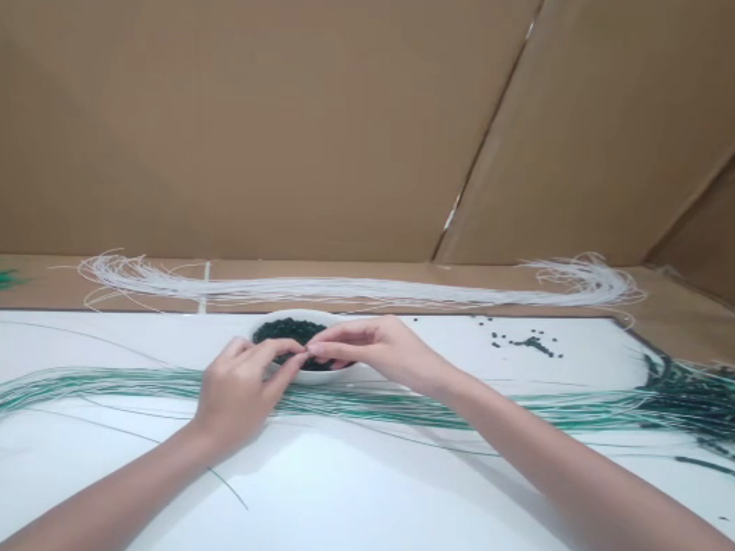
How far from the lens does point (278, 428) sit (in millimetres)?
342

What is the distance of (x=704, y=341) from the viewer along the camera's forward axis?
0.622 m

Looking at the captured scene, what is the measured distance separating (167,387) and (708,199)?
2.601 ft

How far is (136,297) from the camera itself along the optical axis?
1.582 feet

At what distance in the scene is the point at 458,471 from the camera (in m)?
0.346

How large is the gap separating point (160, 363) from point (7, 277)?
29.4cm

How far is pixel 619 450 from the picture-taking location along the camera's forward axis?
0.416m

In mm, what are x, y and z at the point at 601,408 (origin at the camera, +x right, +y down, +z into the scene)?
(202, 160, 445)

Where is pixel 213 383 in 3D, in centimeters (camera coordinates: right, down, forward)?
(-11.3, 10.7, 30.3)

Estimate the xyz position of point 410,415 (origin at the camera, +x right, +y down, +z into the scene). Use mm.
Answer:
(36, 163, 391)

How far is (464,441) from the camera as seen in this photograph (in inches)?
14.95

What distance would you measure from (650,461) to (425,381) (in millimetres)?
225

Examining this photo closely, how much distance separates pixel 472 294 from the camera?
0.622 meters

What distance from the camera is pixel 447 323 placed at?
1.853 feet

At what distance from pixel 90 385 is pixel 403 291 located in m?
0.404

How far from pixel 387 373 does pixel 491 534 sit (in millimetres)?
151

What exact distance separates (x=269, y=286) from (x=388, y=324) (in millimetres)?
256

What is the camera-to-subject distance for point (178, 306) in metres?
0.489
